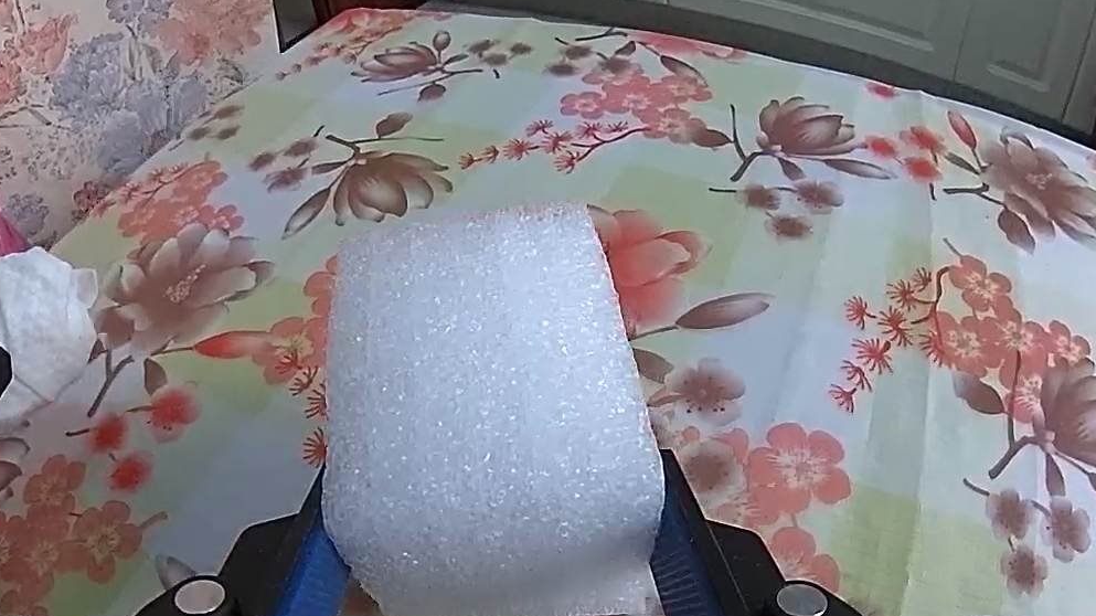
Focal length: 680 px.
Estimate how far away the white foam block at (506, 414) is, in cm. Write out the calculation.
Actual span: about 5.0 cm
Endpoints: (328, 425), (645, 407)
Span in pixels = sqrt((645 - 328)^2 + (425 - 407)^2) = 318 px
Distance from the camera = focal length * actual span / span in pixels = 680 * 5.0 / 318 = 10.7 cm
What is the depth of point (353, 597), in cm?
16.5
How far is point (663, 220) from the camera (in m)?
0.253
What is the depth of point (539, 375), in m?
0.105
